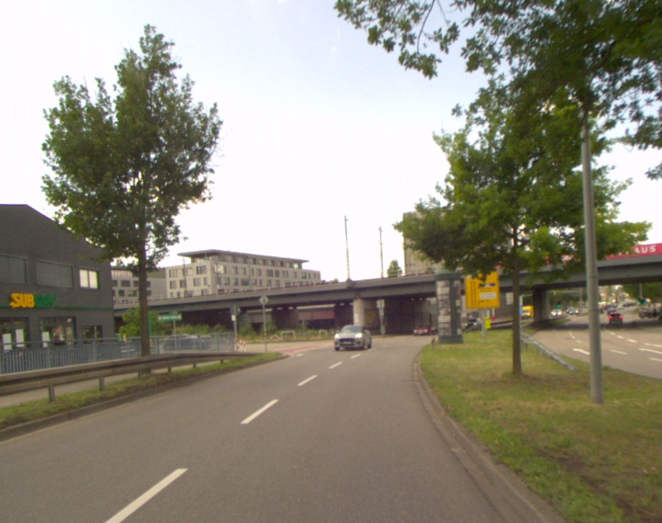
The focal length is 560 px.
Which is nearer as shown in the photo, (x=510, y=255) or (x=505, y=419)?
(x=505, y=419)

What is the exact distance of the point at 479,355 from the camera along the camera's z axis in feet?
82.6

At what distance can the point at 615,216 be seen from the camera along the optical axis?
14.4 meters

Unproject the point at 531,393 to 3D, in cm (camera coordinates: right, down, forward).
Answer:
(467, 307, 1256)

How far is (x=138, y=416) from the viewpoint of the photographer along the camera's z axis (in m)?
10.9

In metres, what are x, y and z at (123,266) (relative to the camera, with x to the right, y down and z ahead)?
(-5.43, 0.18, 14.84)

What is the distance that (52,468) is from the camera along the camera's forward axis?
22.0ft

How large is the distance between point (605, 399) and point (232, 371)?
12.4m

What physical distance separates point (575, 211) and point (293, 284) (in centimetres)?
6500

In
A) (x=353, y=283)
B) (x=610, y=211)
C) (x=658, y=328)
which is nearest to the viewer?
(x=610, y=211)

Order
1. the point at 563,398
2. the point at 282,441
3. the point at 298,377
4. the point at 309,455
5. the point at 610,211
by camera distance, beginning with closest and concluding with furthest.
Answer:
the point at 309,455 < the point at 282,441 < the point at 563,398 < the point at 610,211 < the point at 298,377

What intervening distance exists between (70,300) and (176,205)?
2028 cm

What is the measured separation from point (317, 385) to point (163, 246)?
5.92 meters

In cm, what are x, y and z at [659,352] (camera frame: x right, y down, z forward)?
(1655, 461, 2751)

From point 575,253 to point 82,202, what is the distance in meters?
11.4

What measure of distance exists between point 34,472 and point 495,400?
8549 millimetres

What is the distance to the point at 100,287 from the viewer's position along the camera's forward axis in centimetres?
3549

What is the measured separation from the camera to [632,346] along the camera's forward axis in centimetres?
3268

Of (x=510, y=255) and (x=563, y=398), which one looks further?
(x=510, y=255)

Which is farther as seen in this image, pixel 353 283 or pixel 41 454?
pixel 353 283

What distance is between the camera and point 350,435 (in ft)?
27.8

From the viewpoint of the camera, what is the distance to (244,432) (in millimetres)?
8798

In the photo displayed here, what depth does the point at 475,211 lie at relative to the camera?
1306 cm
